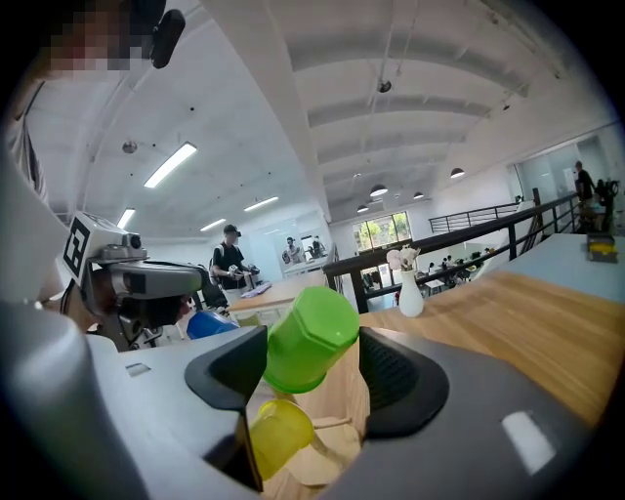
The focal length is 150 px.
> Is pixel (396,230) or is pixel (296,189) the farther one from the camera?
pixel (396,230)
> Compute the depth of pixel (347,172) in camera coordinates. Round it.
500 centimeters
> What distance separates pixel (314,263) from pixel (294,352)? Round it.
316 centimeters
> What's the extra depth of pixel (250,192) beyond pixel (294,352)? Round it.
478 centimeters
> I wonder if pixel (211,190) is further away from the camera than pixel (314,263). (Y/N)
Y
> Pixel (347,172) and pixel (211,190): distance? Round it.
470 centimeters
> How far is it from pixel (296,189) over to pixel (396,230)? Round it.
508 centimeters
